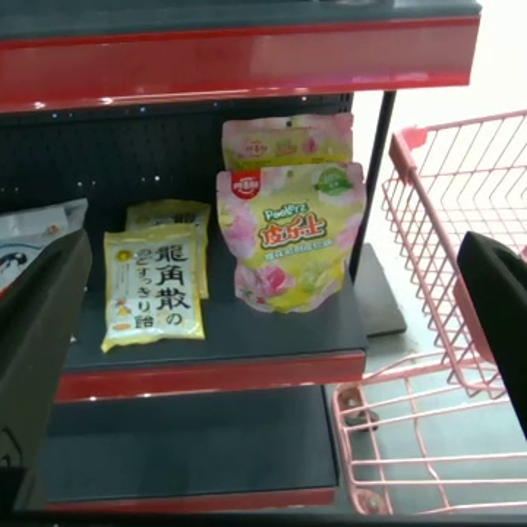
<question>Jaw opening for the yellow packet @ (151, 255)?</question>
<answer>About 0.12 meters</answer>
